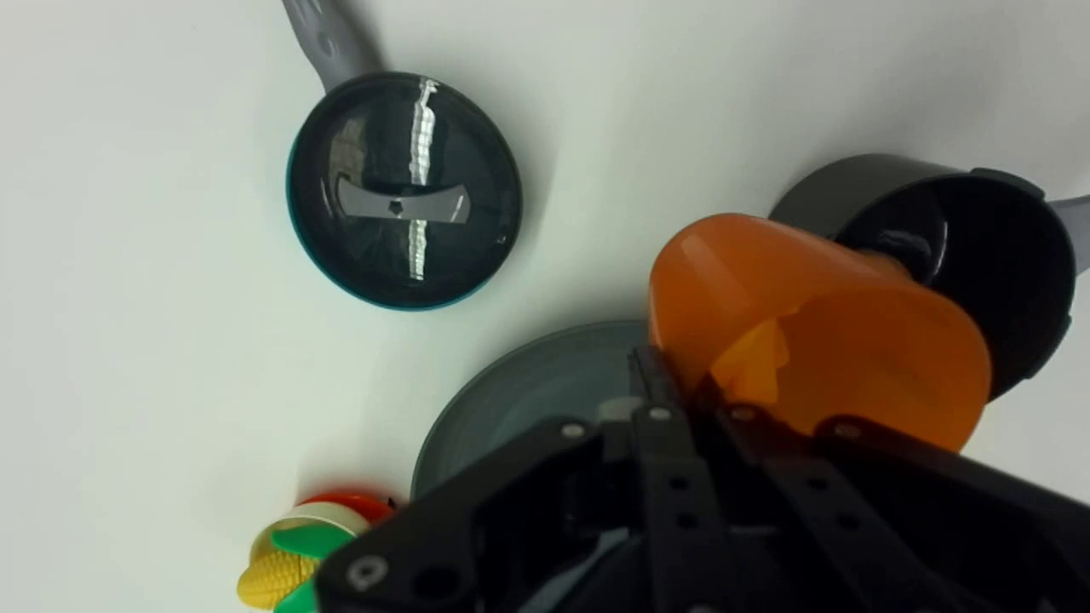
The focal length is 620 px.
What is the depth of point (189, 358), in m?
0.373
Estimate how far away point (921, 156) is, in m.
0.319
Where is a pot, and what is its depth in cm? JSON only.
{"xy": [1013, 281], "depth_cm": 26.8}
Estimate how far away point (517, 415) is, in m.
0.375
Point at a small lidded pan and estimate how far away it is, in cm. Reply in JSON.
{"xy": [404, 192], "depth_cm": 30.6}
